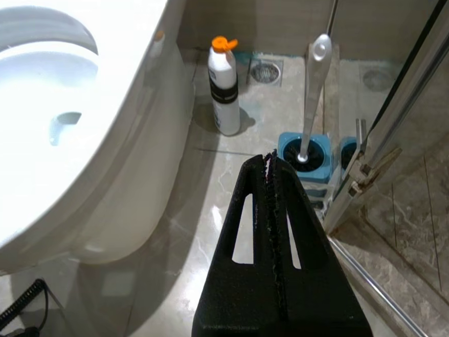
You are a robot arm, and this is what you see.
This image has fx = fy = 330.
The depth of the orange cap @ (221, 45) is 0.650 metres.
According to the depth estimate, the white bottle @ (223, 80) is 0.702 metres from the camera.
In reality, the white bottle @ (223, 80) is 0.060 metres wide.
